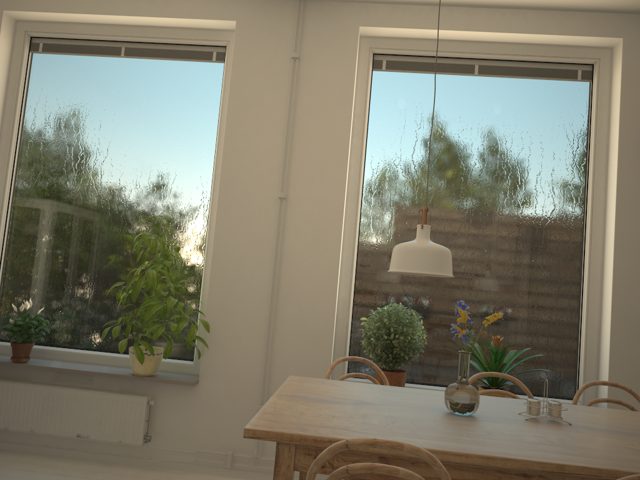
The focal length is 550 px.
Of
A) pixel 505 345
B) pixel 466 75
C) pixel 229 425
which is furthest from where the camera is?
pixel 466 75

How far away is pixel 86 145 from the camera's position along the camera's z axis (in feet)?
12.0

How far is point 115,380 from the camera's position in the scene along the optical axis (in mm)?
3332

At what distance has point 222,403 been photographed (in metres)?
3.26

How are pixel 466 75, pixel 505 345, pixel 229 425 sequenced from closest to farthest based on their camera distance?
pixel 505 345, pixel 229 425, pixel 466 75

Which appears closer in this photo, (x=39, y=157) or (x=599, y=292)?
(x=599, y=292)

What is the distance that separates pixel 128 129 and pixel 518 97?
252 centimetres

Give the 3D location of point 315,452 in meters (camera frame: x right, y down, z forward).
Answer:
(-0.01, 0.58, 1.49)

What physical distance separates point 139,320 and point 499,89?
106 inches

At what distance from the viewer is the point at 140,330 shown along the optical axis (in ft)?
11.6

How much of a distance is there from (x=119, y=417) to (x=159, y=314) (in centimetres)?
65

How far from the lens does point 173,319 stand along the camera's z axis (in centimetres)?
351

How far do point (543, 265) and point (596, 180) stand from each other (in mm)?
604

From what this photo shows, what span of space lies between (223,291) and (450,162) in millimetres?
1609

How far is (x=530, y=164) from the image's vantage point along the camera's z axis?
342cm

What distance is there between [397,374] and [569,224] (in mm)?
1399

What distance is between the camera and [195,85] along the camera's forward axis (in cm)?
364

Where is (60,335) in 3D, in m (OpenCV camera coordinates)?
(-1.67, 0.64, 3.57)

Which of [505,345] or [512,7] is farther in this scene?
[512,7]

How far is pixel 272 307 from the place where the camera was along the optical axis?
130 inches

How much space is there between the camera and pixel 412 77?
3526 mm

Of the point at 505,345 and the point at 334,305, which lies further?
the point at 334,305

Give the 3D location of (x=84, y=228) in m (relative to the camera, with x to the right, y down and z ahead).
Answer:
(-1.54, -0.05, 3.62)
